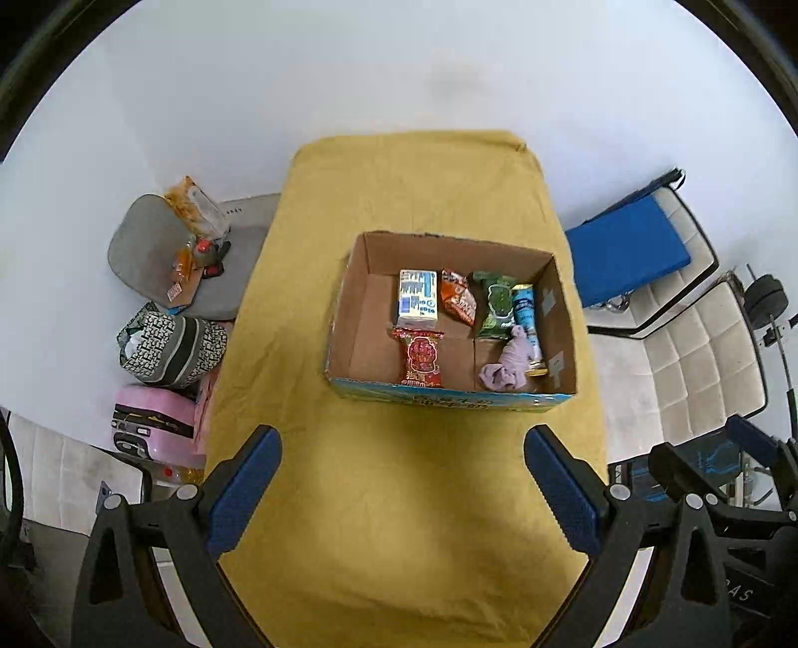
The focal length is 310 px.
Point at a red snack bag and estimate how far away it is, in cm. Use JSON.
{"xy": [458, 300], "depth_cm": 47.5}
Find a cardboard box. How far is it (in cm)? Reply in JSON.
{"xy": [364, 365], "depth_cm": 47.4}
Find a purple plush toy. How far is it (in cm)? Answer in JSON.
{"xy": [502, 377], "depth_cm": 42.7}
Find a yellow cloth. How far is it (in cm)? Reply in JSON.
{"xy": [400, 525], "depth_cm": 36.7}
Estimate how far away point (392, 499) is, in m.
0.385
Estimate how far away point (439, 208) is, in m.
0.631
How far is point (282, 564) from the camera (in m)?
0.330
